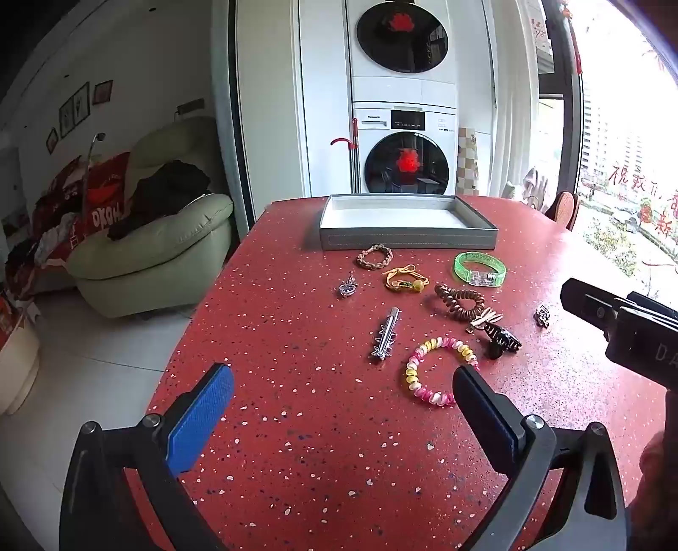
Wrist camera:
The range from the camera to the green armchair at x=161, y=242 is 33.9 in.
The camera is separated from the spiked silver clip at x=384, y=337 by 9.1 in.
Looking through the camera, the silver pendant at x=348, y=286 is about 12.1 in away.
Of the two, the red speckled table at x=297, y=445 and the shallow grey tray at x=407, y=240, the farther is the shallow grey tray.
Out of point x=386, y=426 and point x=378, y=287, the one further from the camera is point x=378, y=287.
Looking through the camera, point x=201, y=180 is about 46.6 in away.
